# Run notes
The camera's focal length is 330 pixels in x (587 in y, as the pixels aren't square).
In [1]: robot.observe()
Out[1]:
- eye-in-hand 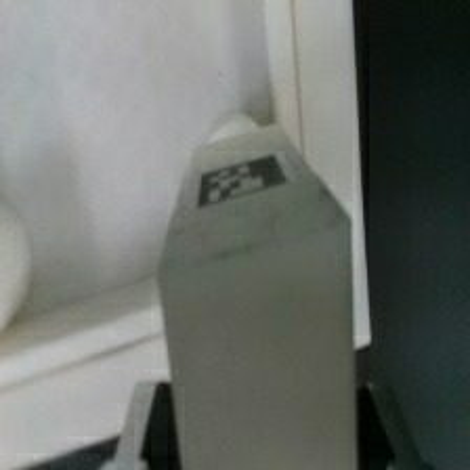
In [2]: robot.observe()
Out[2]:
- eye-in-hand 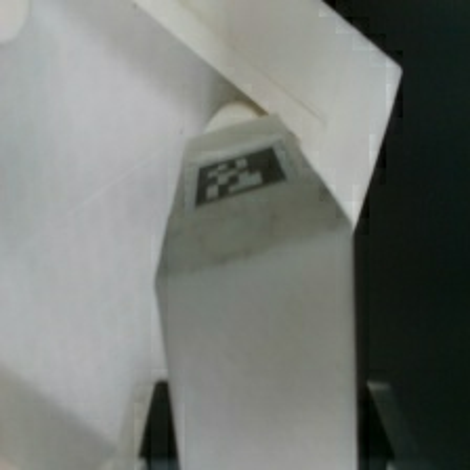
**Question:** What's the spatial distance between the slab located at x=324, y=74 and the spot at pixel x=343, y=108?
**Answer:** 0.010 m

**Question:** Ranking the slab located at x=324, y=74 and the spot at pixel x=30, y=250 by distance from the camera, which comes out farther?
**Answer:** the spot at pixel x=30, y=250

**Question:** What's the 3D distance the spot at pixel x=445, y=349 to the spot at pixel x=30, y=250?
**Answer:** 0.207 m

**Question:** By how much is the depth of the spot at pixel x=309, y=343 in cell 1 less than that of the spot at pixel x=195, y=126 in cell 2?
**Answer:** 0.085 m

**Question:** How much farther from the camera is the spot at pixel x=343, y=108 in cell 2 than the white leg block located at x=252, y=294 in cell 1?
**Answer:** 0.058 m

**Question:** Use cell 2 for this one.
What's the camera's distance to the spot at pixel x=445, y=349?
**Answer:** 0.164 m

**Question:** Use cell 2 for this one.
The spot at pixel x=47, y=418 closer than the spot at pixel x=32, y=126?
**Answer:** no

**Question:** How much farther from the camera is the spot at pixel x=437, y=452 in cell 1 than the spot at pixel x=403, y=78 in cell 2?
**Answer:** 0.035 m

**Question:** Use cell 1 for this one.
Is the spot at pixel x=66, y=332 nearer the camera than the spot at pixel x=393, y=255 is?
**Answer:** yes

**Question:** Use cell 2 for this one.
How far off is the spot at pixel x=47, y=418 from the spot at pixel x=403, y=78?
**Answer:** 0.201 m

